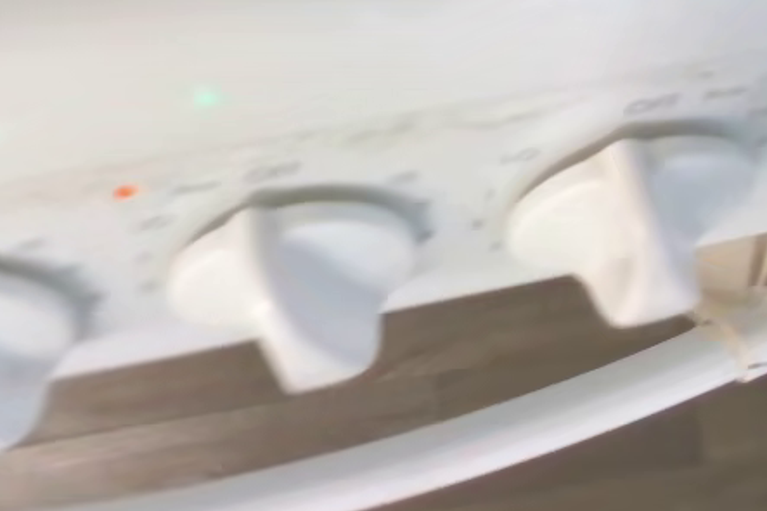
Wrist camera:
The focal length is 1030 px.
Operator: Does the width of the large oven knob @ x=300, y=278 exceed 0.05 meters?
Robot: No
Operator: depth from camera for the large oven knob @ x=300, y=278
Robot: Roughly 18.9 centimeters
